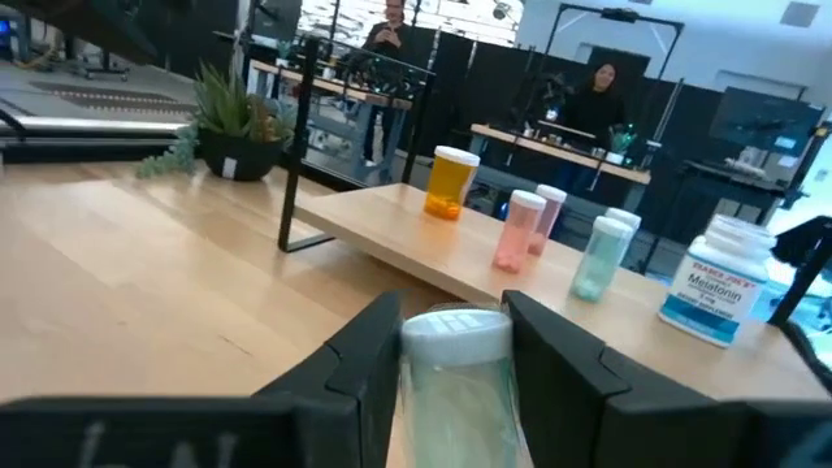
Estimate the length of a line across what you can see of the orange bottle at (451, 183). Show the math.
Real size ≈ 3.9 cm
Edge pixels: (430, 177), (467, 189)
Size in pixels = √((467 - 430)² + (189 - 177)²) = 39 px
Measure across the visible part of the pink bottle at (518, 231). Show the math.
Real size ≈ 6.4 cm
Edge pixels: (507, 270), (530, 193)
Size in pixels = √((530 - 507)² + (270 - 193)²) = 80 px
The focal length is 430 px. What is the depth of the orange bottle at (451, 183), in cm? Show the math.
Distance from the camera = focal length · real size / size in pixels = 430 · 3.9 / 39 = 43.0 cm
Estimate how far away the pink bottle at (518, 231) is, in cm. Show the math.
Distance from the camera = focal length · real size / size in pixels = 430 · 6.4 / 80 = 34.4 cm
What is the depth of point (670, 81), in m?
3.503
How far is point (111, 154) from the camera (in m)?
0.479
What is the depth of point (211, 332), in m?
0.244
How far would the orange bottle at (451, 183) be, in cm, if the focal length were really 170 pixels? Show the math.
Distance from the camera = focal length · real size / size in pixels = 170 · 3.9 / 39 = 17.0 cm
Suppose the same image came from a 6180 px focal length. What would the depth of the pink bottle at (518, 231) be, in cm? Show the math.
Distance from the camera = focal length · real size / size in pixels = 6180 · 6.4 / 80 = 494.4 cm
